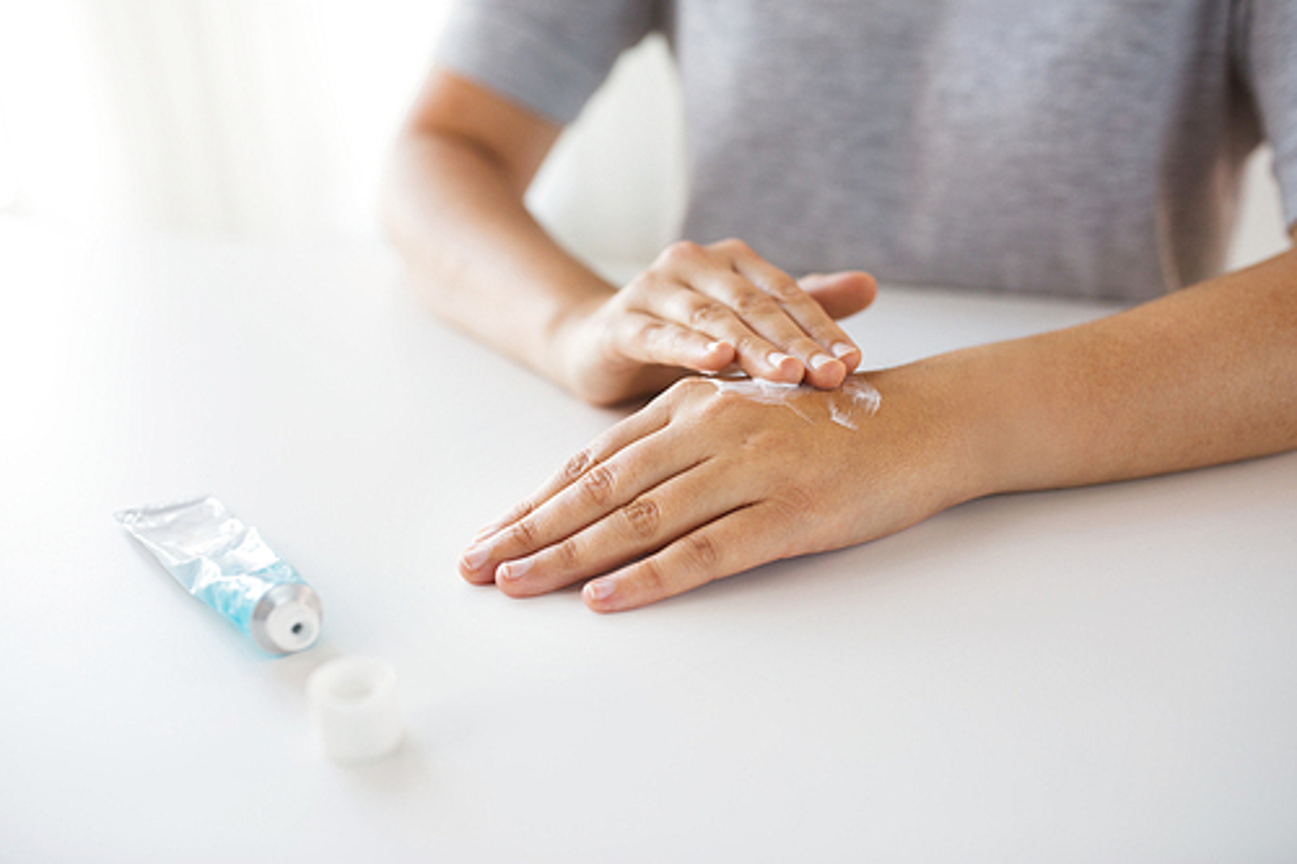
(1) distance camera the cream tube near x=229, y=572
Answer in millimeters. A rough figure will do.
Solution: 471
(2) In this picture, how far from the camera is the white plastic cap near x=356, y=709, in millimeters? A rough figure will do.
Solution: 405
(3) Tell me the distance from the camera to the point at x=888, y=559. Answer in millimeters. A rough figure will do.
Solution: 504
(4) Would you say the point at x=372, y=732 or the point at x=1077, y=595 is farther from the camera?
Solution: point at x=1077, y=595
(5) What is the depth value of the point at x=525, y=325, in millimeters? A rough figure will do.
Solution: 655
(6) What's the straight distance from the cream tube near x=229, y=572 over to the white plastic cap near x=356, y=709, in millimeters? A rough figure will do.
Solution: 92
